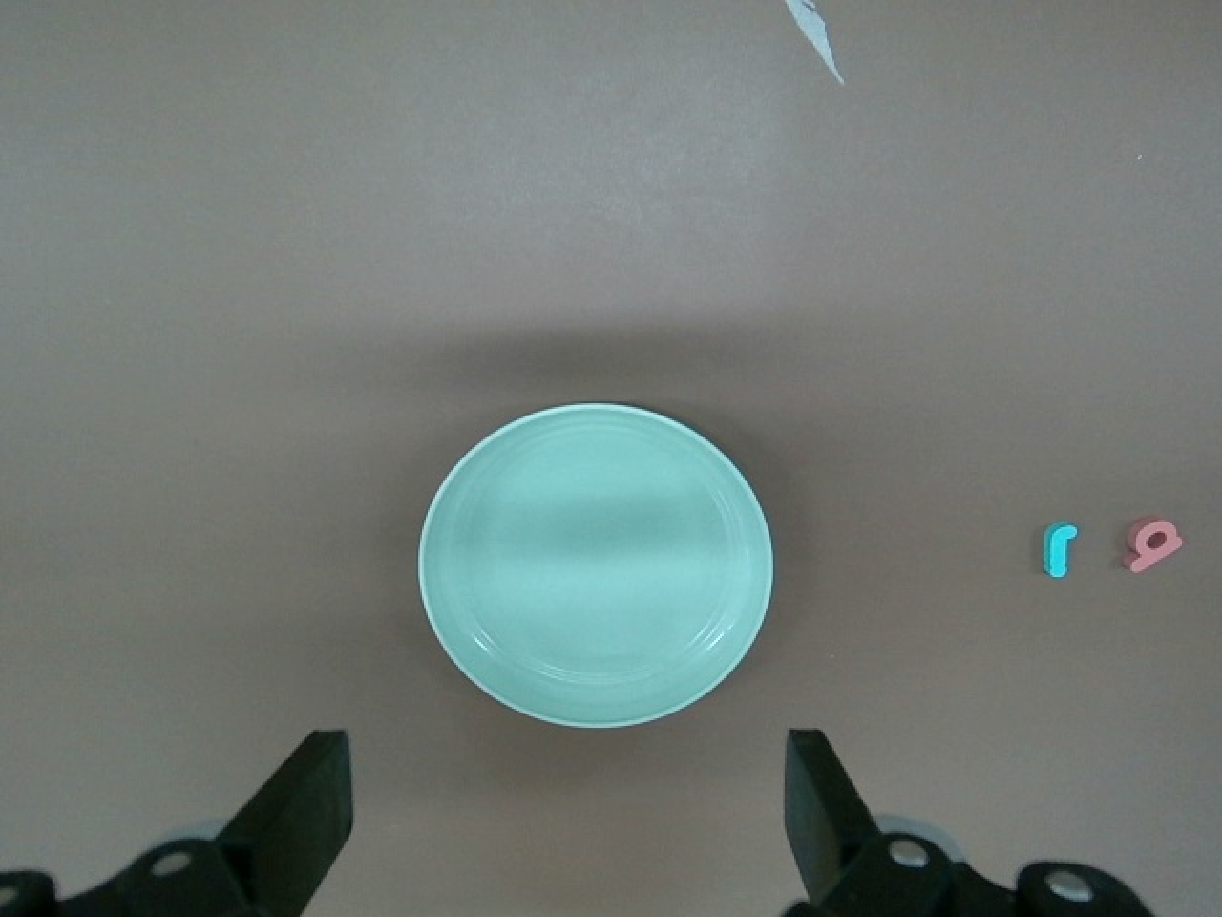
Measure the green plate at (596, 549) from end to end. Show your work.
Physical size ≈ 19.7 cm
Edges: (476, 446), (715, 685)
Size in pixels = √((715 − 476)² + (685 − 446)²) = 338 px
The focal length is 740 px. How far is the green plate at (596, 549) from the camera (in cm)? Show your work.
Distance from the camera = focal length × physical size ÷ size in pixels = 740 × 19.7 ÷ 338 = 43.1 cm
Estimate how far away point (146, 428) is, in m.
0.415
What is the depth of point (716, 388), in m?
0.412
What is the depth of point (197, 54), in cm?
36.2
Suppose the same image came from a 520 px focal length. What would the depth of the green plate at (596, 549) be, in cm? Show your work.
Distance from the camera = focal length × physical size ÷ size in pixels = 520 × 19.7 ÷ 338 = 30.3 cm
